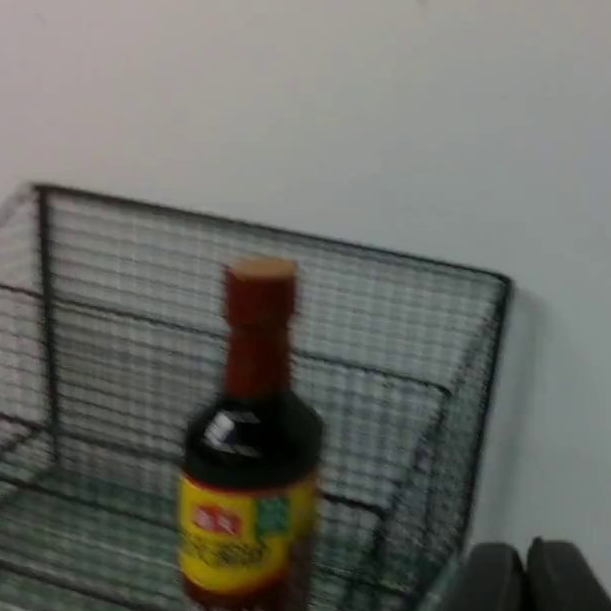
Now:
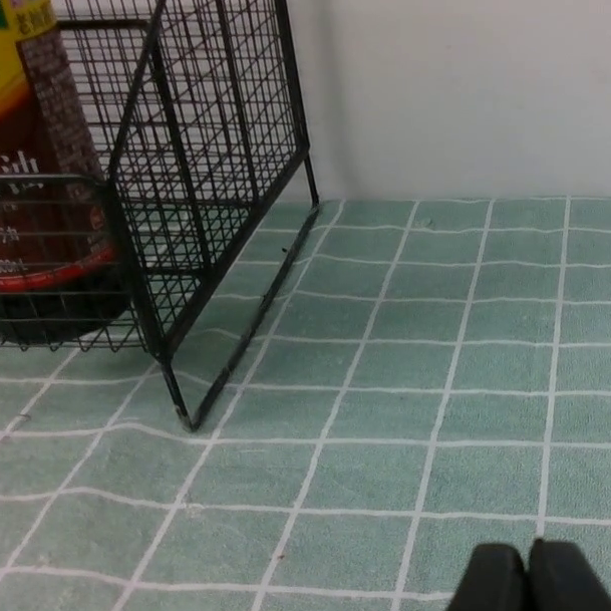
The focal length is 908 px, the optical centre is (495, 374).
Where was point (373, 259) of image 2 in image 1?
out of view
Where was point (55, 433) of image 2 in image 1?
out of view
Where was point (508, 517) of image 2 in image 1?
out of view
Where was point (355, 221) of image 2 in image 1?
hidden
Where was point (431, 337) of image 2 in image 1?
out of view
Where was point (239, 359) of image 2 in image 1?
out of view
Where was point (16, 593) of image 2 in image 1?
out of view
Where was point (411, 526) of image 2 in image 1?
out of view
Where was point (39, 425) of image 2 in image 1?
out of view
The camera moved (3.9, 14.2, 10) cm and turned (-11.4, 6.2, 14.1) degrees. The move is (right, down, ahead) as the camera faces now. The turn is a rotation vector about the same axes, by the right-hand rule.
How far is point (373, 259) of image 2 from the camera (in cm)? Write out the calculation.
In image 1: out of view, so can't triangulate
Depth ≈ 53.8 cm
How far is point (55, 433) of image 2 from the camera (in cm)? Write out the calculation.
In image 1: out of view, so can't triangulate
Depth ≈ 41.2 cm
